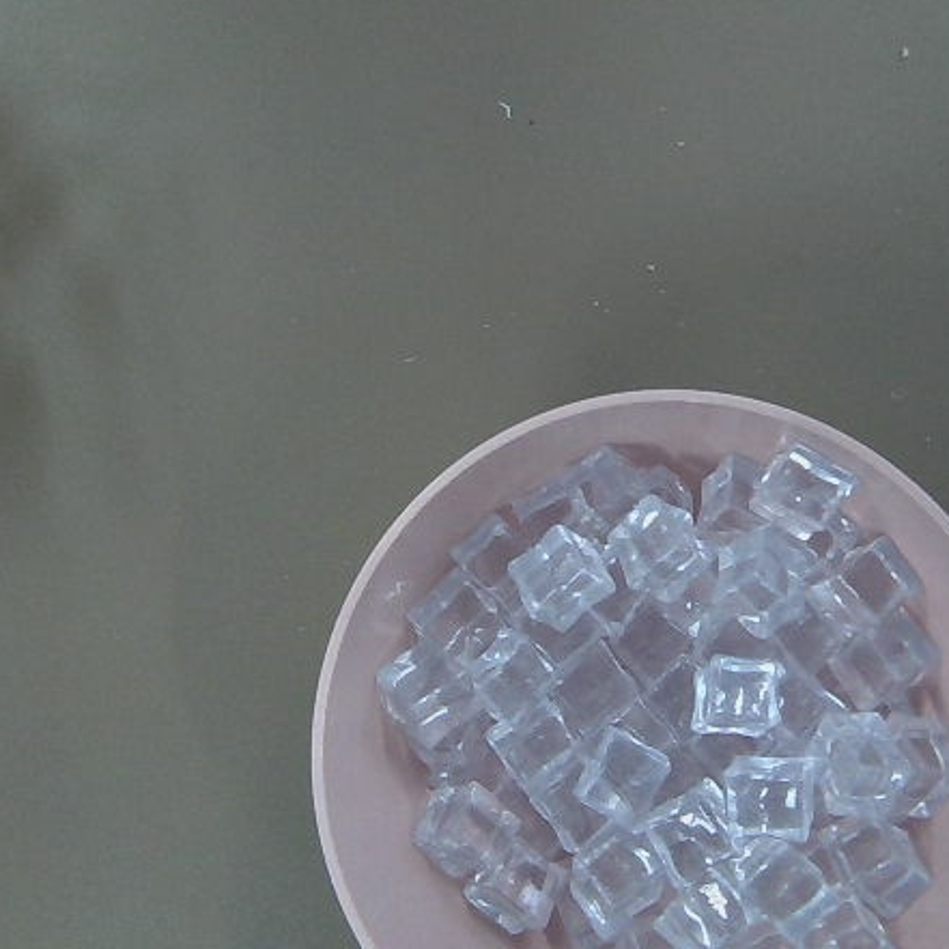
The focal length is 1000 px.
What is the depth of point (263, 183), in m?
0.39
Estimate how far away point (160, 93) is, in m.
0.40
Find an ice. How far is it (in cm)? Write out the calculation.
Pixel: (560, 577)
Endpoints: (525, 605), (597, 548)
Apparent size = √((597 - 525)² + (605 - 548)²) = 92 px
Physical size ≈ 2.8 cm
Distance = focal length · physical size / apparent size = 1000 · 2.8 / 92 = 30.4 cm
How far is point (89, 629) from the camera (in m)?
0.38
